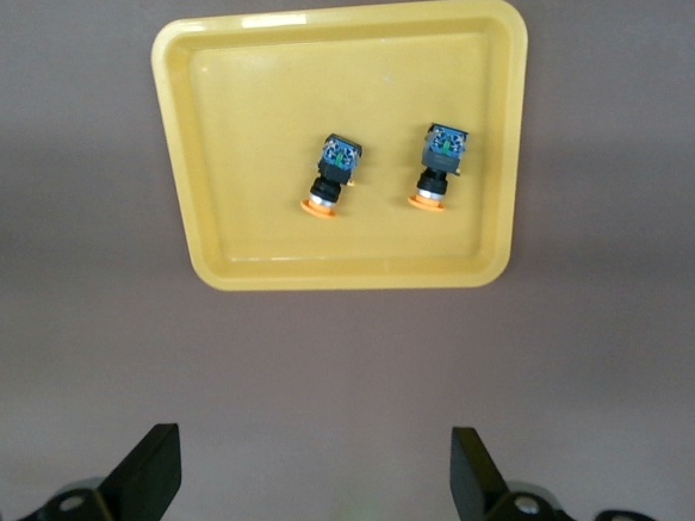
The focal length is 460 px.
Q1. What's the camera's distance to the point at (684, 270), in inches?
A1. 18.9in.

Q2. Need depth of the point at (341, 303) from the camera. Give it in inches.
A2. 20.9in.

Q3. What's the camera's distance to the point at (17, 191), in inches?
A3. 20.4in.

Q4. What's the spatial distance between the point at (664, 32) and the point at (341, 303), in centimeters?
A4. 40.1cm.

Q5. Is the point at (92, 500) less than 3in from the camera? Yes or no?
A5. No.

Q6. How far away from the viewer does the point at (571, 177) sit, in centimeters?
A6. 45.7cm.

